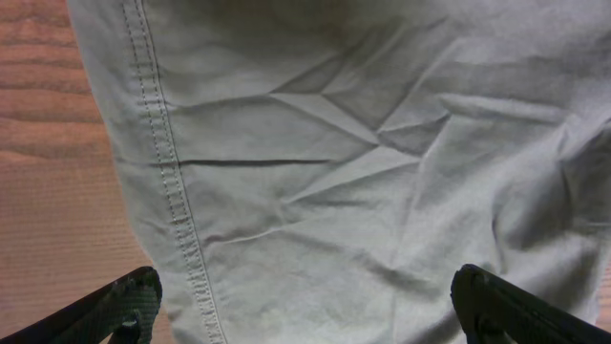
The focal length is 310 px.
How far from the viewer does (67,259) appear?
0.598 feet

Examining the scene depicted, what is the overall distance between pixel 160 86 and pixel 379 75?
12.2cm

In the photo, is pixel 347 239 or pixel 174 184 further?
pixel 347 239

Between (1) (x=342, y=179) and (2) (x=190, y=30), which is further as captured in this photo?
(1) (x=342, y=179)

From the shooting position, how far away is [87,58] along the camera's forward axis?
158 millimetres

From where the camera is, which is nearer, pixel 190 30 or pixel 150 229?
pixel 190 30

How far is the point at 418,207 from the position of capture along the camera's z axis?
0.20m

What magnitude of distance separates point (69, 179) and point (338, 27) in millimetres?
172

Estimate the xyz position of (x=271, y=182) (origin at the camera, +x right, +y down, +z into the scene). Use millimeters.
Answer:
(-22, 6, 188)

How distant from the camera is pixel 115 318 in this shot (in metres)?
0.07

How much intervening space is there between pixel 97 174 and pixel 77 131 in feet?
0.08

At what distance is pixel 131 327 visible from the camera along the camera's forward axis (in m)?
0.08

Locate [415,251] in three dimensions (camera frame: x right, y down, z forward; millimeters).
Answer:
(73, 54, 213)

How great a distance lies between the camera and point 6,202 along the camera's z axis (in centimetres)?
17.0

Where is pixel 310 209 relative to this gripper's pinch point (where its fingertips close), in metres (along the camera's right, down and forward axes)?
(0.002, -0.010, 0.100)

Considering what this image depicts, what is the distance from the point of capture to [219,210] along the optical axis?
18.7cm

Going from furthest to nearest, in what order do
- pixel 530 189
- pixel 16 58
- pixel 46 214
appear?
1. pixel 530 189
2. pixel 46 214
3. pixel 16 58

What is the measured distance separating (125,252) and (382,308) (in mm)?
174

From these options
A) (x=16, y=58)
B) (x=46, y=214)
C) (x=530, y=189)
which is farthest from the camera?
(x=530, y=189)

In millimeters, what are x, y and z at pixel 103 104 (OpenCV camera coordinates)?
(-110, -36, 165)

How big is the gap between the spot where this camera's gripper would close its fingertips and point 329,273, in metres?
0.12

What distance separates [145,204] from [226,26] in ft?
0.36

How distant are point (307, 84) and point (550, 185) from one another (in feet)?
0.60

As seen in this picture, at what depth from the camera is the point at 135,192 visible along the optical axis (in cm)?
17.8

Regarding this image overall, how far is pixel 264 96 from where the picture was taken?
0.17 metres

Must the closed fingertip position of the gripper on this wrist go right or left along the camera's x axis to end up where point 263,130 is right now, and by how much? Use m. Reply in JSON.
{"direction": "left", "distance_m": 0.026}

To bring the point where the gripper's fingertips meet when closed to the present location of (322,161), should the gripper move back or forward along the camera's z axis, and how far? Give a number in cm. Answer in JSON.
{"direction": "forward", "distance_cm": 9.3}
